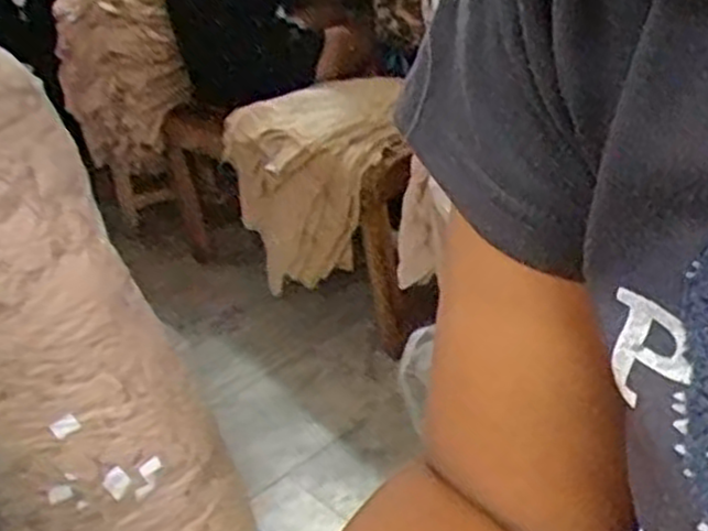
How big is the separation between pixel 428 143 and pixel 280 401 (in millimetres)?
1522

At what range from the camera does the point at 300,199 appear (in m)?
1.624

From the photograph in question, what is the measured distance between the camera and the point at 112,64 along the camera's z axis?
5.648 ft

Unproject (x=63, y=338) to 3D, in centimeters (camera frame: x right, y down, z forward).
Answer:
(-36.6, 9.2, 109.0)

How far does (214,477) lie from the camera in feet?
4.303

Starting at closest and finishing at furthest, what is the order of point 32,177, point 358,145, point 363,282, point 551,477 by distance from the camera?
point 551,477 < point 32,177 < point 358,145 < point 363,282

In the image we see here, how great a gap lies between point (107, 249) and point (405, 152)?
0.658 meters

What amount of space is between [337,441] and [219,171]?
0.648 metres

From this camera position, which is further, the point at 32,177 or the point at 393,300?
the point at 393,300

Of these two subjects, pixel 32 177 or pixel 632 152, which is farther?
pixel 32 177

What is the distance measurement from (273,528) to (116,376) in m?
0.491

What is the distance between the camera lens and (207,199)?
1.962m

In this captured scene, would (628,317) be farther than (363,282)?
No

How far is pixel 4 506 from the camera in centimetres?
116.3

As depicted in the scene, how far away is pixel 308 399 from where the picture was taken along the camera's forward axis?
1.766 meters

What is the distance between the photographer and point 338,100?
1.622 m

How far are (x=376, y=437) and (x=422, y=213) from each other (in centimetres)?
45.9

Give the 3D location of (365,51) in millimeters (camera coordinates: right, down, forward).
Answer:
(25, -484, 1921)

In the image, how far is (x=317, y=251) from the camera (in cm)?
168.7

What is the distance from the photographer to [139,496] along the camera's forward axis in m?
1.226

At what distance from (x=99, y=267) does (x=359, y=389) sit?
714mm

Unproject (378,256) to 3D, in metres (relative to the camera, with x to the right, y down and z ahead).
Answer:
(0.046, -0.018, 1.612)

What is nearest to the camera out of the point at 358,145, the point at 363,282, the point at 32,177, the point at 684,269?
the point at 684,269
